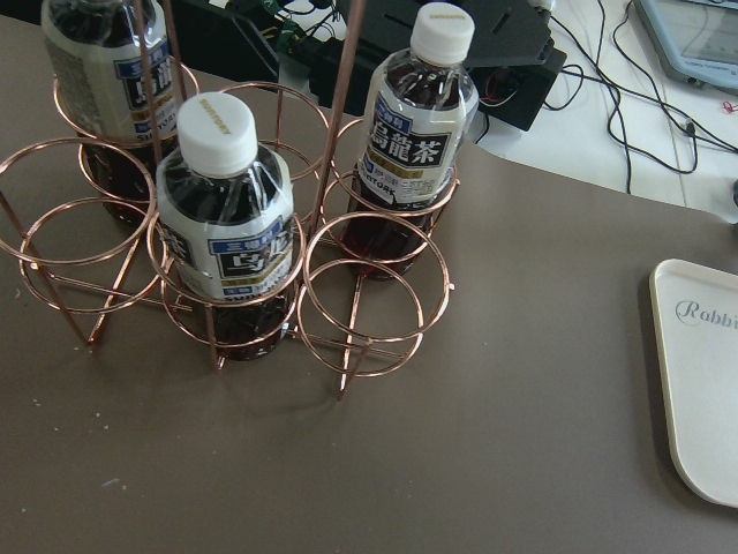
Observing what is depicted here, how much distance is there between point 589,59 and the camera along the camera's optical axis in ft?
2.820

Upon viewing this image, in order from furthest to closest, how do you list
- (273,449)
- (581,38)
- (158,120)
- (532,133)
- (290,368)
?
(581,38) → (532,133) → (290,368) → (273,449) → (158,120)

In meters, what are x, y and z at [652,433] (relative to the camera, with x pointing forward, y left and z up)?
(0.426, -0.225, -0.122)

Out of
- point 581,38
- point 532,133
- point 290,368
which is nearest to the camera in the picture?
point 290,368

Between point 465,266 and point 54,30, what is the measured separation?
1.092 feet

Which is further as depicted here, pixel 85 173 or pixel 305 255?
pixel 85 173

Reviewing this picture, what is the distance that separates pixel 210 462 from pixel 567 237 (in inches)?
14.50

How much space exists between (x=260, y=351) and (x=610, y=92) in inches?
28.39

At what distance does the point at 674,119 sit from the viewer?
2.712 feet

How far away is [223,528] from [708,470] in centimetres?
36.5

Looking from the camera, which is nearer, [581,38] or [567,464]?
[567,464]

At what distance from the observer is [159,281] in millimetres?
402

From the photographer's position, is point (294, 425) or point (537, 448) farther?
point (537, 448)

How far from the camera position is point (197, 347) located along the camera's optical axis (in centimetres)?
38.3

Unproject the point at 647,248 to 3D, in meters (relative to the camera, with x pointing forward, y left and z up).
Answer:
(0.523, -0.271, 0.031)

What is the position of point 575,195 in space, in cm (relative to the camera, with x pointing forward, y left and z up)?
(53.7, -20.7, 8.5)

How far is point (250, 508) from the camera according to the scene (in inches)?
13.42

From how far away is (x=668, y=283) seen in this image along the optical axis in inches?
19.81

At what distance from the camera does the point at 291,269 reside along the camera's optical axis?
30.5 centimetres

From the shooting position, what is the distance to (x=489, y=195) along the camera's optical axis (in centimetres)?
51.3

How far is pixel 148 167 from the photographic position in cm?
34.2

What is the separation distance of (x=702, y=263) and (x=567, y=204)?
0.146 m

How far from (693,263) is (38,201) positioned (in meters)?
0.574
